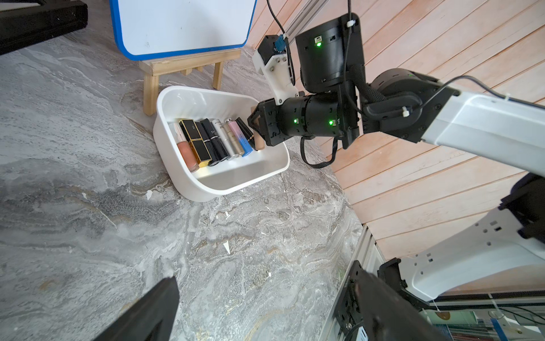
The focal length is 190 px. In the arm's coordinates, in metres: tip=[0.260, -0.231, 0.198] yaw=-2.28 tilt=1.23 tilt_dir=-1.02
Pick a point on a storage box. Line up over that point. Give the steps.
Storage box: pixel (182, 102)
Spot straight below the gripper: (156, 307)
Offset right in the image ≈ -0.056 m (measured parallel to the ground, though from here the point appears right of the landing spot)
Offset up in the image ≈ 0.233 m
Image right, in the arm's axes = (cos(yaw), sin(yaw)) = (cos(-2.28), sin(-2.28)) = (-0.651, -0.759)
Image up, in the arm's axes = (-sin(yaw), cos(yaw)) = (0.759, -0.651)
Move = offset right × image right + offset up × image up = -0.056 × (-0.651, -0.759) + 0.233 × (0.759, -0.651) = (0.213, -0.109) m
Target = tip + move = (0.260, -0.231) + (0.213, -0.109) = (0.473, -0.340) m
Distance to move = √(0.213² + (-0.109)²) = 0.239 m
Lined up before moving (within 0.02 m)? 0.239 ≥ 0.02, so no
